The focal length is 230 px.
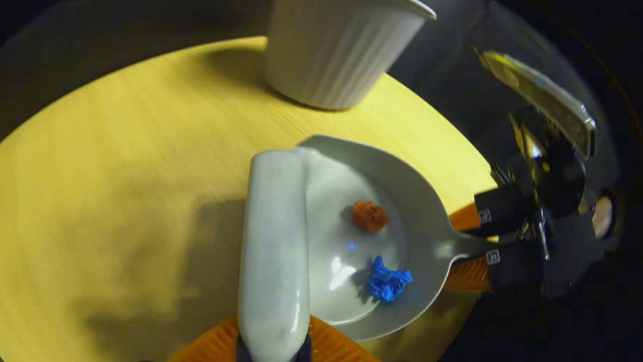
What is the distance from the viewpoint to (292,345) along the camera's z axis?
3.23 inches

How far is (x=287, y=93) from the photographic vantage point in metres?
0.30

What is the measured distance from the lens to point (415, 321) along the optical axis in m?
0.20

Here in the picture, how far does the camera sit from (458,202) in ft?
1.03

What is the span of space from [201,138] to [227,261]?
15.5 cm

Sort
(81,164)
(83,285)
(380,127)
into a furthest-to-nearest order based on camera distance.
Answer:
1. (380,127)
2. (81,164)
3. (83,285)

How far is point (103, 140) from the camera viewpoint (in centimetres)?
17.7

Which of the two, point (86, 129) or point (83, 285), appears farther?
point (86, 129)

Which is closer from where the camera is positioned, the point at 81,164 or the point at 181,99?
the point at 81,164

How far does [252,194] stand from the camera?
0.13 meters

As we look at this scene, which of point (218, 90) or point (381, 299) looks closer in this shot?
point (381, 299)

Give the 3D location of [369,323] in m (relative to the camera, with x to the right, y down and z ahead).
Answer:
(0.050, 0.136, 0.163)

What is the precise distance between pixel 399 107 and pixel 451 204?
21.2 cm

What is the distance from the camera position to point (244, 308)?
0.299ft

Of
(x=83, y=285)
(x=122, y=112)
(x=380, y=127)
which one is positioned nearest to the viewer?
(x=83, y=285)

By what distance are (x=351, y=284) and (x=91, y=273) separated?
24.3 cm

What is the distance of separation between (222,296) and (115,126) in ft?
0.86

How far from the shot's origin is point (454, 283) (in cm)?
19.7

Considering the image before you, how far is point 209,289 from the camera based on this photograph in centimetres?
15.0

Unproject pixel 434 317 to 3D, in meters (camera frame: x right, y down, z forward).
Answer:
(0.150, 0.173, 0.208)

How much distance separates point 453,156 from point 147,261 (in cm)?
47.3

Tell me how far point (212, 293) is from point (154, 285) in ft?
0.17

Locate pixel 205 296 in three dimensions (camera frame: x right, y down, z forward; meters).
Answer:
(-0.090, 0.105, 0.145)
